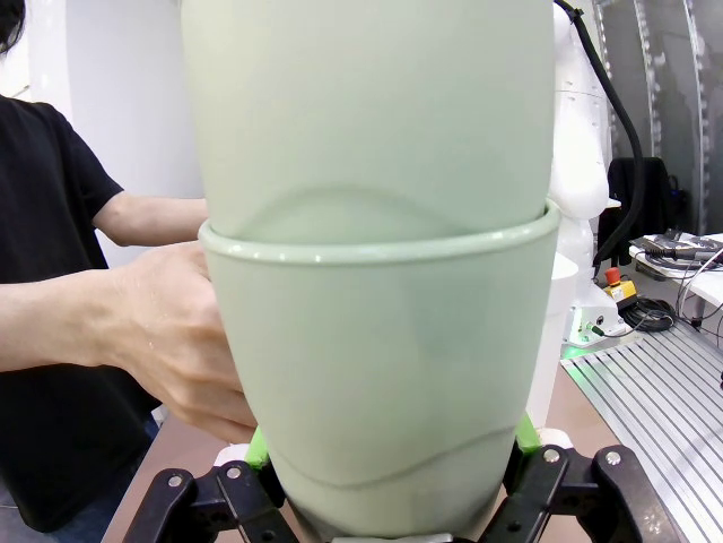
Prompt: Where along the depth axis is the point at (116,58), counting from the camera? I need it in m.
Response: 1.691 m.

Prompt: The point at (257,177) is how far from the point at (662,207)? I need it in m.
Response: It's about 2.867 m.

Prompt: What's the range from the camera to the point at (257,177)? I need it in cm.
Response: Maybe 6.2 cm.

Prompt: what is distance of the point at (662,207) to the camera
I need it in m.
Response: Looks like 2.120 m.

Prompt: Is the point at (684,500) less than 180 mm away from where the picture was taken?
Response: No.

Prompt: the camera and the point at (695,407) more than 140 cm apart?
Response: No.

